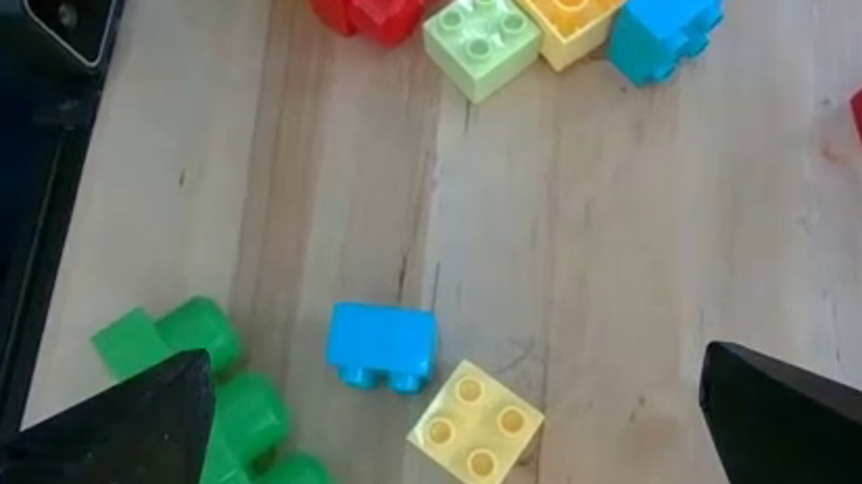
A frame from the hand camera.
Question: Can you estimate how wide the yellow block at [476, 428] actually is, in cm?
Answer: 3.1

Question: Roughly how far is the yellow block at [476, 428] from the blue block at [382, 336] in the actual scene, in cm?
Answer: 4.1

